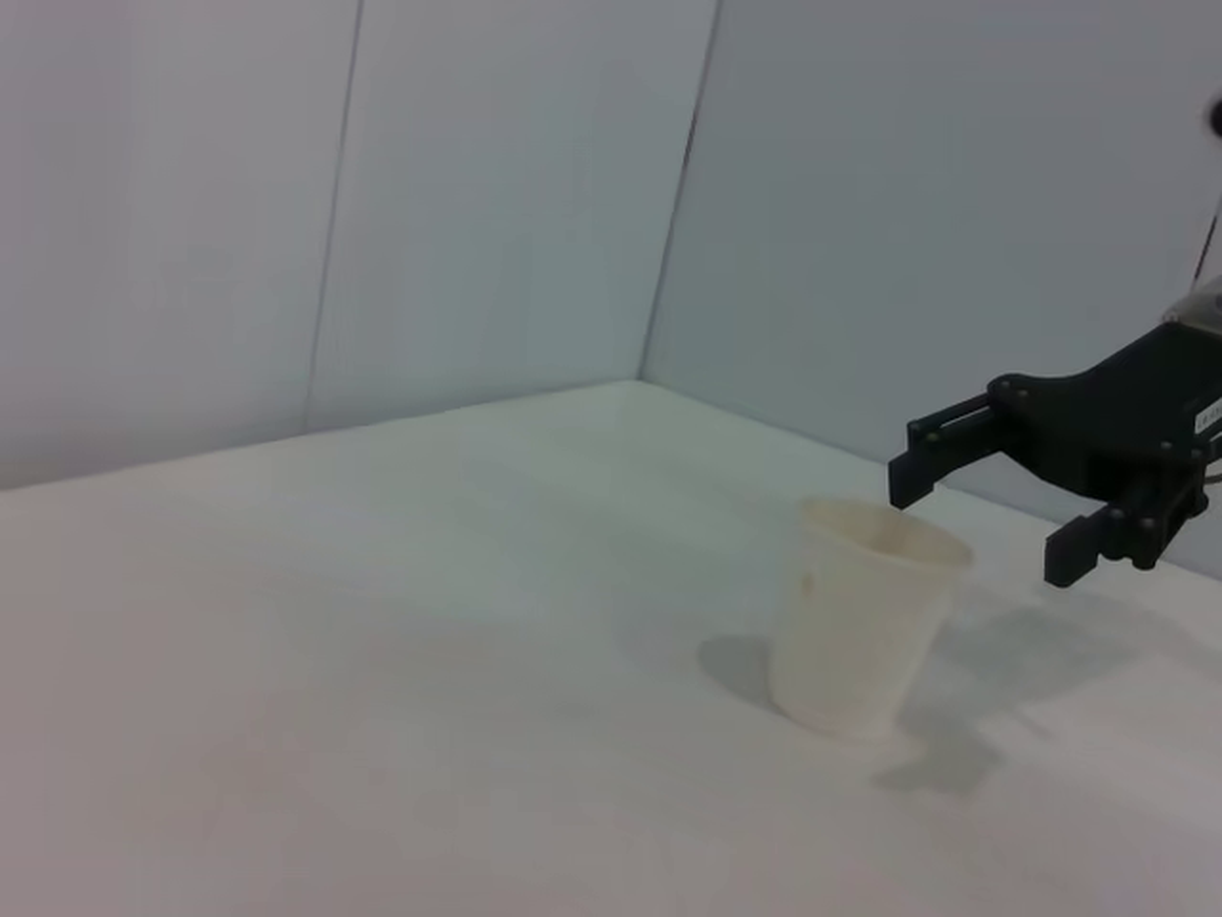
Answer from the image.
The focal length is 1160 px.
With the gripper opened to 10 cm, will the cup fit between the fingers?
yes
If you measured the cup with a tape, what would you get along its longest side in cm?
~9.6 cm
depth from camera for the cup
Report lengths in cm.
~43.7 cm
